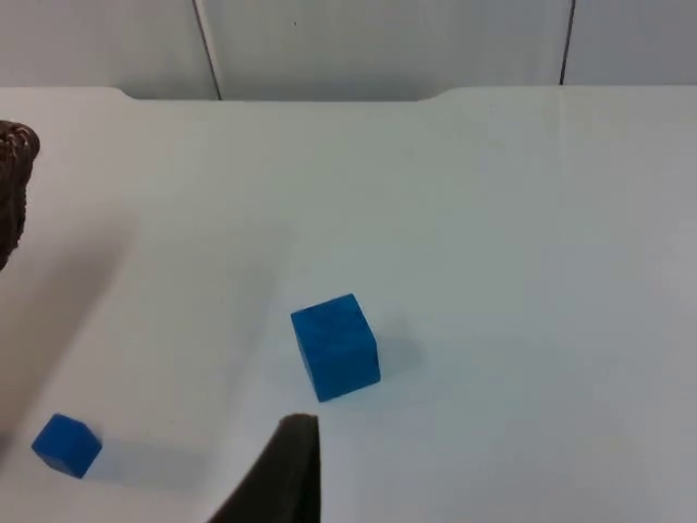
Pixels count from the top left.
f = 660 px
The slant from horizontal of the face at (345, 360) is 90°.
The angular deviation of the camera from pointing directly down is 45°.
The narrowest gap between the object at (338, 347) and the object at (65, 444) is 151 millimetres.
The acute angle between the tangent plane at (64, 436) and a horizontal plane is 4°.
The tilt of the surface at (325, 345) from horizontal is 2°.
